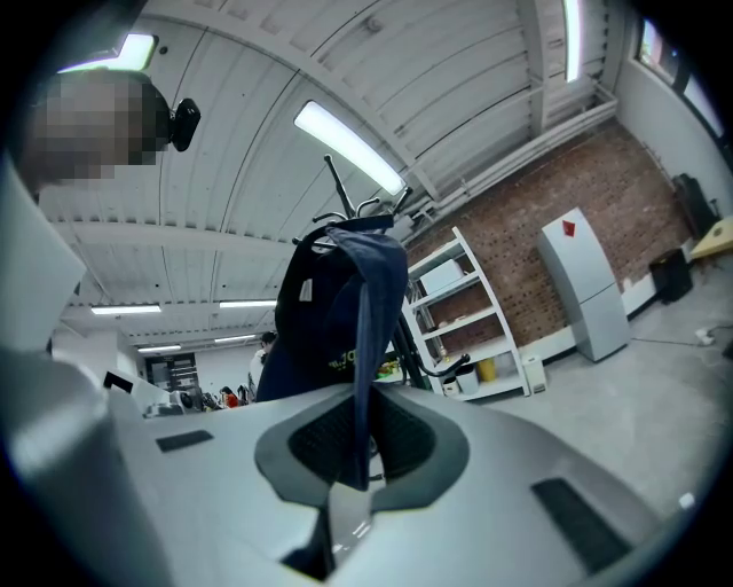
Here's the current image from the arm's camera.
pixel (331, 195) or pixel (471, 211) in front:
Pixel (331, 195).
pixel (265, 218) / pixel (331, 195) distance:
2.8 ft.
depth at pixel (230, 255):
6.7 ft.
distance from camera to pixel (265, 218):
5.9 ft.
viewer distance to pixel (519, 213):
5.8 ft.
